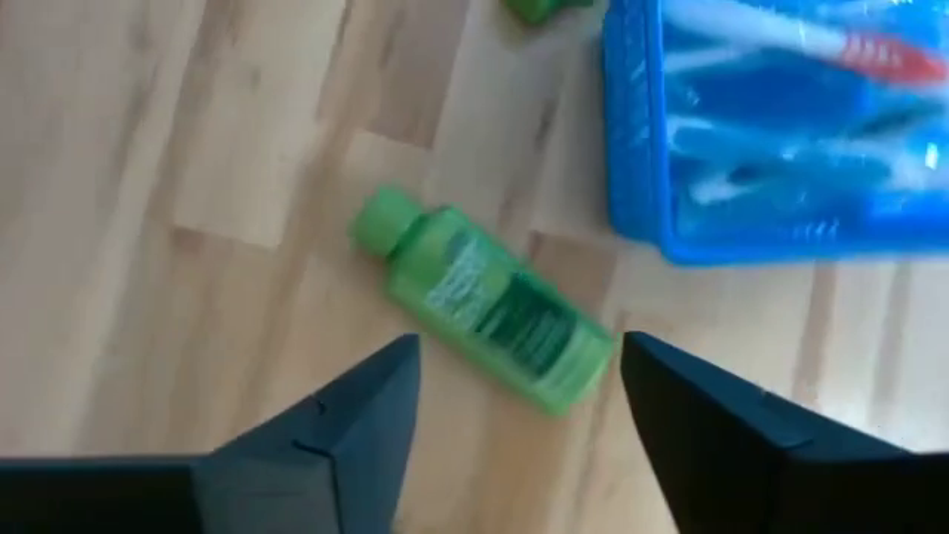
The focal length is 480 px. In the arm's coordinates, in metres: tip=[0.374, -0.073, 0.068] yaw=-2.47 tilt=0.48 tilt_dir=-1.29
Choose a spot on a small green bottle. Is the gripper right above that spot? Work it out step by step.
Small green bottle: at (485, 315)
Spot straight below the gripper: (483, 334)
Offset right in the image ≈ 0.000 m
Offset up in the image ≈ 0.006 m
Image right, in the arm's axes = (cos(yaw), sin(yaw)) = (cos(-2.47), sin(-2.47)) = (-0.783, -0.622)
Image up, in the arm's axes = (-sin(yaw), cos(yaw)) = (0.622, -0.783)
Move = offset right × image right + offset up × image up = 0.000 × (-0.783, -0.622) + 0.006 × (0.622, -0.783) = (0.004, -0.005) m
Goal = tip + move = (0.374, -0.073) + (0.004, -0.005) = (0.378, -0.078) m
Length of the move = √(0.004² + (-0.005)²) = 0.006 m
Lined up (within 0.02 m)? 0.006 < 0.02, so yes
